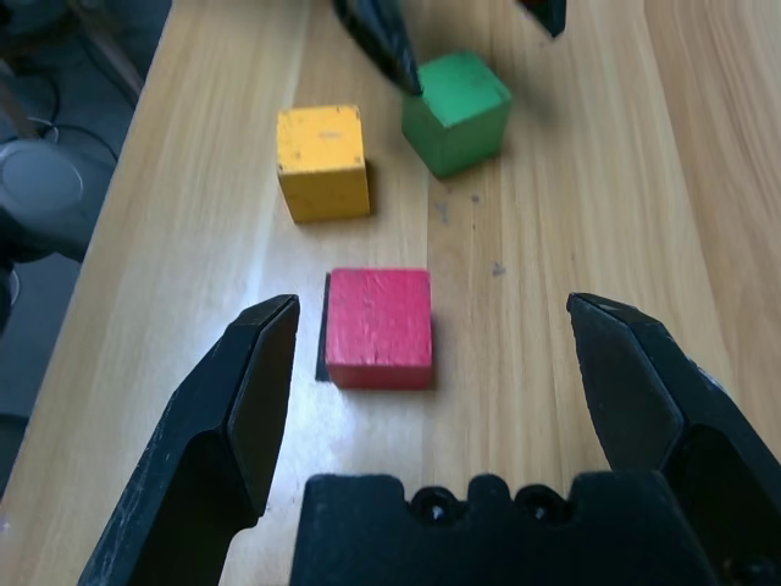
Question: If a bug swapped left and right in a detector, which object would it wrongly call the right one, the yellow block at pixel (321, 164) or the green block at pixel (454, 125)?
Answer: the yellow block

Question: If this image had been mistakenly mirrored left-to-right, on which side of the yellow block at pixel (321, 164) would the green block at pixel (454, 125) appear, right or left?
Answer: left

Question: If y increases upward from the bottom of the image, is the y of the red block at pixel (378, 330) minus the y of the yellow block at pixel (321, 164) negative or positive?
Answer: negative

